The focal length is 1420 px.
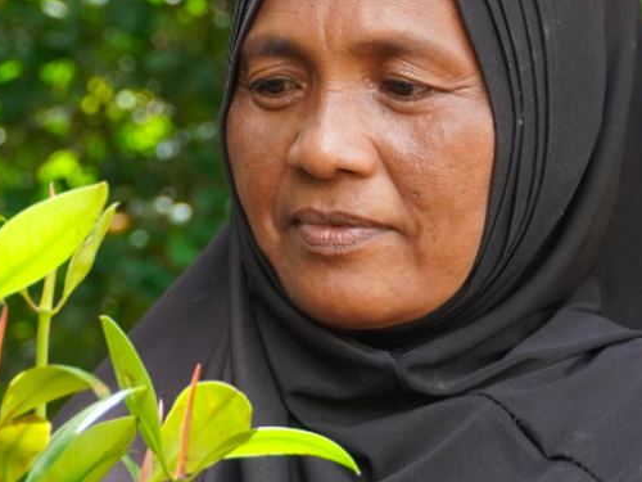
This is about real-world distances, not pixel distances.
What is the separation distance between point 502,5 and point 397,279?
0.86ft

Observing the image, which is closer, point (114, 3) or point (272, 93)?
point (272, 93)

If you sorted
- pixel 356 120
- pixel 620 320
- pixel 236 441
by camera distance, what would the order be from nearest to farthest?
pixel 236 441
pixel 356 120
pixel 620 320

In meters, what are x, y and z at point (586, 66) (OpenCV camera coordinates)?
(0.25, -0.17, 1.36)

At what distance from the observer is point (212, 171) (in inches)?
149

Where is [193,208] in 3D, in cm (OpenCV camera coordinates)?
(-33, -8, 366)

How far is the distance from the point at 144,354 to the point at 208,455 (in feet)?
2.32

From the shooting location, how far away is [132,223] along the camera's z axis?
367 cm

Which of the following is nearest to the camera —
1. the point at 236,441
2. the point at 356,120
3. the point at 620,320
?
the point at 236,441

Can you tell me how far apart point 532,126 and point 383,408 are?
0.29 metres

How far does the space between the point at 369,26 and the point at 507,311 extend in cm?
30

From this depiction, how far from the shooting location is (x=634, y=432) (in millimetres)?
1244

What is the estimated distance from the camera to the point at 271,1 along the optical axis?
4.28ft

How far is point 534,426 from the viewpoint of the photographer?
126 centimetres

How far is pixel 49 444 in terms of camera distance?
2.44 ft

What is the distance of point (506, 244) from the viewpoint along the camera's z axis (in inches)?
51.3

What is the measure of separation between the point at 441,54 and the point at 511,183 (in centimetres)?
13

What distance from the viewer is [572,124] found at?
1338 millimetres

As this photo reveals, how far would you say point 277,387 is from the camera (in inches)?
53.3

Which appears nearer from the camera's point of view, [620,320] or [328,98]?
[328,98]

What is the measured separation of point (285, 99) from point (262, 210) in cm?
10

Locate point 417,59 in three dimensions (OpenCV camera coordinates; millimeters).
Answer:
(84, -158, 1243)
